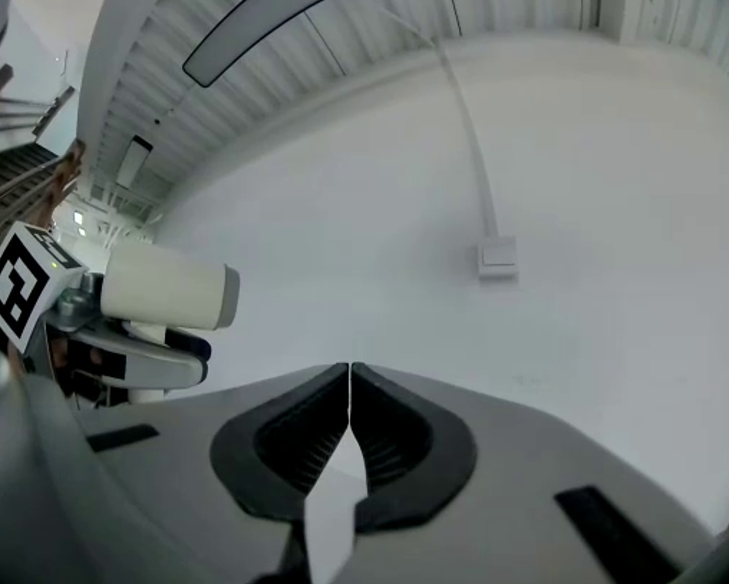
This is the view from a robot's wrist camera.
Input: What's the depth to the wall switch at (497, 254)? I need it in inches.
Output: About 16.4 inches.
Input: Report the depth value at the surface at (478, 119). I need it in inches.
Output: About 20.6 inches.
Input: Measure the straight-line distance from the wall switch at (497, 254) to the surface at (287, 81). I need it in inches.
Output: About 63.0 inches.
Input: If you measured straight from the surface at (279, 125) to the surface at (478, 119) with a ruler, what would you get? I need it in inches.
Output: About 46.3 inches.
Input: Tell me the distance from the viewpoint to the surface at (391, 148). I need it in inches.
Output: About 25.4 inches.
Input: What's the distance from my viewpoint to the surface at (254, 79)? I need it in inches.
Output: About 36.5 inches.
